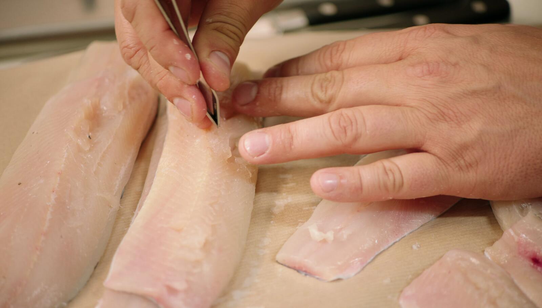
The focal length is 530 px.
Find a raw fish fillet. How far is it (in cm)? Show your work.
Position in the image: (356, 232)
Edges: (281, 263), (457, 198)
Apparent size = √((457 − 281)² + (263 − 198)²) = 188 px
Actual size ≈ 9.5 cm
Depth = focal length × actual size / apparent size = 530 × 9.5 / 188 = 26.8 cm
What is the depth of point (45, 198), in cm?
26.5
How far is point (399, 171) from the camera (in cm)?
26.0
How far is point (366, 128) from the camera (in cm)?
26.4
